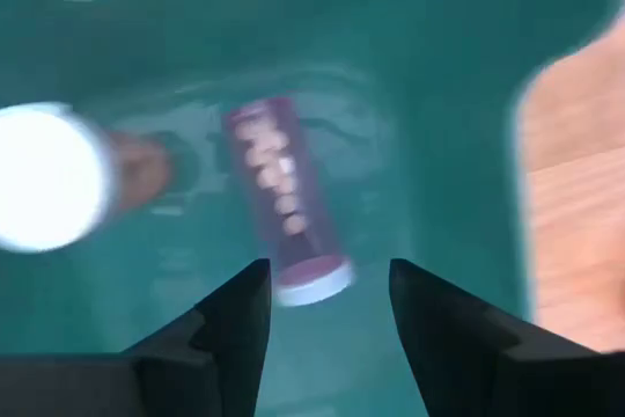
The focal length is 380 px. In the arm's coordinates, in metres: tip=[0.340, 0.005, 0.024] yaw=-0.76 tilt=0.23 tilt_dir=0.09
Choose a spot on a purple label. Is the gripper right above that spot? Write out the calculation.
Purple label: pixel (285, 209)
Going straight down, the gripper lands at: (312, 248)
Gap right in the picture ≈ -0.011 m
Gap up in the picture ≈ 0.016 m
Picture right, in the arm's axes = (cos(yaw), sin(yaw)) = (cos(-0.76), sin(-0.76)) = (0.725, -0.689)
Picture up, in the arm's axes = (-sin(yaw), cos(yaw)) = (0.689, 0.725)
Move = gap right · picture right + gap up · picture up = -0.011 · (0.725, -0.689) + 0.016 · (0.689, 0.725) = (0.003, 0.019) m
Goal = tip + move = (0.340, 0.005) + (0.003, 0.019) = (0.343, 0.024) m
Length of the move = √(0.003² + 0.019²) = 0.019 m
Lined up (within 0.02 m)? 0.019 < 0.02, so yes
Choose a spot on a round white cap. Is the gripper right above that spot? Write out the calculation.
Round white cap: pixel (27, 177)
Going straight down, the gripper lands at: (312, 248)
Gap right in the picture ≈ -0.064 m
Gap up in the picture ≈ 0.032 m
Picture right, in the arm's axes = (cos(yaw), sin(yaw)) = (cos(-0.76), sin(-0.76)) = (0.725, -0.689)
Picture up, in the arm's axes = (-sin(yaw), cos(yaw)) = (0.689, 0.725)
Move = gap right · picture right + gap up · picture up = -0.064 · (0.725, -0.689) + 0.032 · (0.689, 0.725) = (-0.024, 0.067) m
Goal = tip + move = (0.340, 0.005) + (-0.024, 0.067) = (0.316, 0.072) m
Length of the move = √((-0.024)² + 0.067²) = 0.071 m
Lined up (within 0.02 m)? 0.071 ≥ 0.02, so no
